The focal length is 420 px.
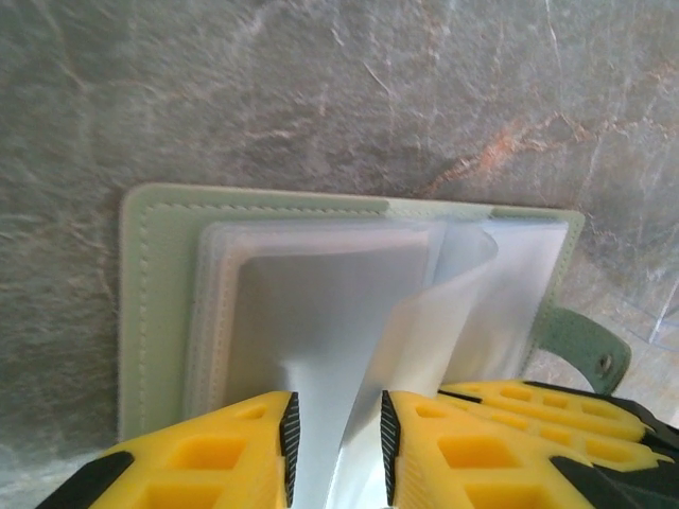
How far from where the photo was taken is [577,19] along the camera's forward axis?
12.1cm

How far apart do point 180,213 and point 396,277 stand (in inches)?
2.27

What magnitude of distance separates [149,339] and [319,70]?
63mm

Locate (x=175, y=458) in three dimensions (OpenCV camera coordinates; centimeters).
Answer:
(-2.5, 3.2, 6.5)

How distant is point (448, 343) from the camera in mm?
136

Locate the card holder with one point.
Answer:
[154, 318]

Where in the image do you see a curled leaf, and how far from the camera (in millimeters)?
[424,309], 123 millimeters

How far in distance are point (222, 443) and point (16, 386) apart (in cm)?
3.7

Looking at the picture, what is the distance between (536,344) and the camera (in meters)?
0.18

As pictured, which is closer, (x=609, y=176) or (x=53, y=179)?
(x=53, y=179)

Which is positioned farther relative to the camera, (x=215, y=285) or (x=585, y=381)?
(x=585, y=381)

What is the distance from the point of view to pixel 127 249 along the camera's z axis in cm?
7.4

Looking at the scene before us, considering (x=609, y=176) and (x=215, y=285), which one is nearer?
(x=215, y=285)

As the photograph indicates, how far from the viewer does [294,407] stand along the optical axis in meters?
0.09

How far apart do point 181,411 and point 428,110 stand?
0.300ft

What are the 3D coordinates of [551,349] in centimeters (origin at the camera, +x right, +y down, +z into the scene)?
(9.4, 4.1, 18.0)

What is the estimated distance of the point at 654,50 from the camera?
0.15 metres

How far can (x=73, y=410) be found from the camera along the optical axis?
0.260 ft

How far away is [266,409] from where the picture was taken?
81 mm
